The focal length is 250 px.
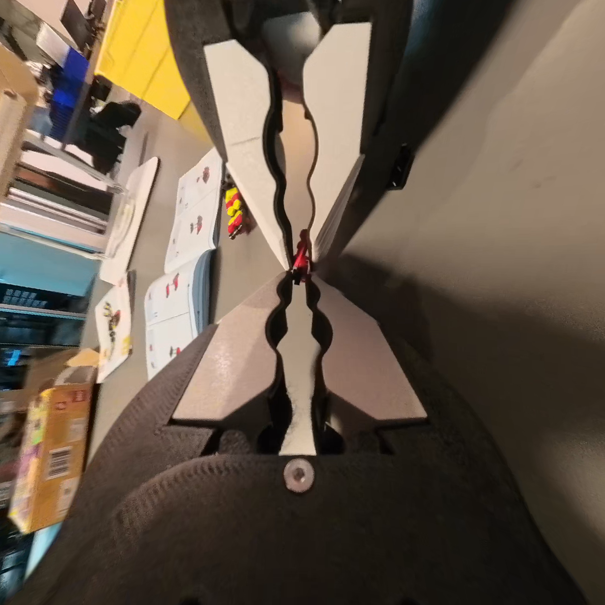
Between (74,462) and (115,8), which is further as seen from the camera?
(115,8)

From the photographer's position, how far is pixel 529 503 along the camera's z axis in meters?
0.082

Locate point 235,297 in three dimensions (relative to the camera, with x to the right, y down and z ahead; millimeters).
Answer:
(-55, -4, 207)

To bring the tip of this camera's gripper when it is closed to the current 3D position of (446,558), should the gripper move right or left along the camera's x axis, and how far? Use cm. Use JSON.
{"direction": "right", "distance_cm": 2.3}

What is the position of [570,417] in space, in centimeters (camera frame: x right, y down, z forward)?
(8.5, 3.6, 8.0)

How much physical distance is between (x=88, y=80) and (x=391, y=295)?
2.527m

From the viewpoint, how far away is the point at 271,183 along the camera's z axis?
0.121 metres

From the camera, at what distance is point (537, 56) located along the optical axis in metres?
0.106

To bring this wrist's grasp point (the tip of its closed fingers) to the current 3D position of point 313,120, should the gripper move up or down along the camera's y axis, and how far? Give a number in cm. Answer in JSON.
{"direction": "up", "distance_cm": 6.2}

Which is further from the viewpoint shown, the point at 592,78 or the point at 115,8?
the point at 115,8

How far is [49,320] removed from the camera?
4.580m

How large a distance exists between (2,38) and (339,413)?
773.7cm

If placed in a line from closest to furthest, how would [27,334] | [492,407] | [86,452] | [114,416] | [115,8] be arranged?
[492,407]
[114,416]
[86,452]
[115,8]
[27,334]

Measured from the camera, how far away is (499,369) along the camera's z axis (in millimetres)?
94

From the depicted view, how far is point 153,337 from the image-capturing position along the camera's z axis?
26.0 centimetres

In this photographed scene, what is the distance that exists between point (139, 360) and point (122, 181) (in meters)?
0.487

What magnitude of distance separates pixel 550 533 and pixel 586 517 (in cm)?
1.1

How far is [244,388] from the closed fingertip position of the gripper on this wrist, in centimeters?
9.1

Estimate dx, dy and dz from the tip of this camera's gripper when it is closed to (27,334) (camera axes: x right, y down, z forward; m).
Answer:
(-4.862, 0.581, 4.342)

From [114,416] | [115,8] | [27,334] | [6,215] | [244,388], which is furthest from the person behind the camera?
[27,334]

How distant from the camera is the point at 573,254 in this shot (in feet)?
0.287

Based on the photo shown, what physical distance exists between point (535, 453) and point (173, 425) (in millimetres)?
112

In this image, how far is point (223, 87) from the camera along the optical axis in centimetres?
10.6

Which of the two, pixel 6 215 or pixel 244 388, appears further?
pixel 6 215

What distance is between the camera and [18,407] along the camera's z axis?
6.381ft

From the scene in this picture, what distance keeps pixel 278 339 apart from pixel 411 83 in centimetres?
16.0

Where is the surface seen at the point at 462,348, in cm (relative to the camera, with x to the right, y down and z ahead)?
(6.4, 1.8, 10.2)
